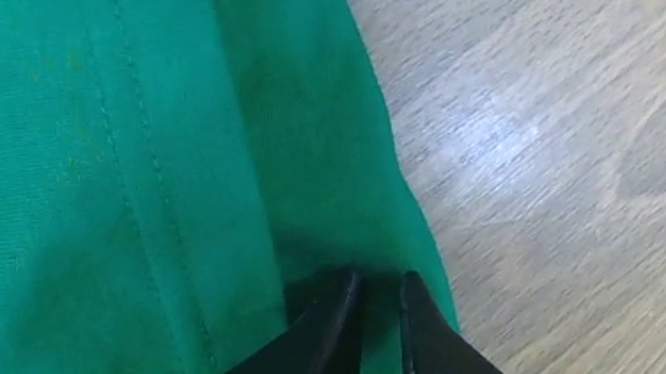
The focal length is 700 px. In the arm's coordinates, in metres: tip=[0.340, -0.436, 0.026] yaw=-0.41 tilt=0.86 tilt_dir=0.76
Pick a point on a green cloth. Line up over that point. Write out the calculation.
Green cloth: pixel (112, 128)
Spot straight below the gripper: (374, 286)
Gap right in the image ≈ -0.052 m
Gap up in the image ≈ 0.034 m
Image right, in the arm's axes = (cos(yaw), sin(yaw)) = (cos(-0.41), sin(-0.41)) = (0.917, -0.399)
Image up, in the arm's axes = (-sin(yaw), cos(yaw)) = (0.399, 0.917)
Move = gap right × image right + gap up × image up = -0.052 × (0.917, -0.399) + 0.034 × (0.399, 0.917) = (-0.034, 0.052) m
Goal = tip + move = (0.340, -0.436) + (-0.034, 0.052) = (0.306, -0.384) m
Length of the move = √((-0.034)² + 0.052²) = 0.062 m
Lined up already (within 0.02 m)? 0.062 ≥ 0.02, so no
